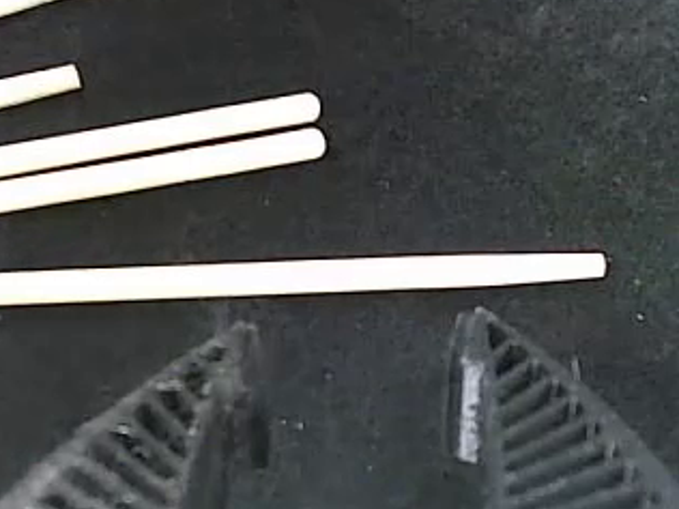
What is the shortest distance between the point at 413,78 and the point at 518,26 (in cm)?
2.6

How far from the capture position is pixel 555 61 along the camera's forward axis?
0.200 meters

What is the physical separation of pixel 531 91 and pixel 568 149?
0.57 inches

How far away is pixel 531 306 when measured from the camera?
0.599ft

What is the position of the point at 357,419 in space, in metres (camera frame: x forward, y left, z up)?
(0.174, -0.003, -0.029)

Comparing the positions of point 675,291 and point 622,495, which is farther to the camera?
point 675,291

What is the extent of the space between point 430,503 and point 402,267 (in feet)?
0.141

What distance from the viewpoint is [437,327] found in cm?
18.0

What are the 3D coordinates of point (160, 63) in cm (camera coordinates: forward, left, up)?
(19.8, 3.7, 3.9)

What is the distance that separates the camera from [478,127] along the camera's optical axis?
195 millimetres

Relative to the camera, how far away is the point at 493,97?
0.197m

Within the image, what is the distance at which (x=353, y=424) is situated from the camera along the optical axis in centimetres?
17.4

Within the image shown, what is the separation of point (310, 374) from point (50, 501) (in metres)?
0.083

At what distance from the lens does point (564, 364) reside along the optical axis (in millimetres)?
180

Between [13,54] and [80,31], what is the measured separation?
1.4 centimetres

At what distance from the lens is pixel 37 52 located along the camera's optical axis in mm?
197

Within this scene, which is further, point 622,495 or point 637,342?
point 637,342

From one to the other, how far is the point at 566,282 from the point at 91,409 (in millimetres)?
90

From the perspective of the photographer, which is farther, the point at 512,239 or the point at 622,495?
the point at 512,239

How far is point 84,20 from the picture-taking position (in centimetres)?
20.0

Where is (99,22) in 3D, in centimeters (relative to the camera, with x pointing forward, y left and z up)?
(20.0, 4.9, 4.8)
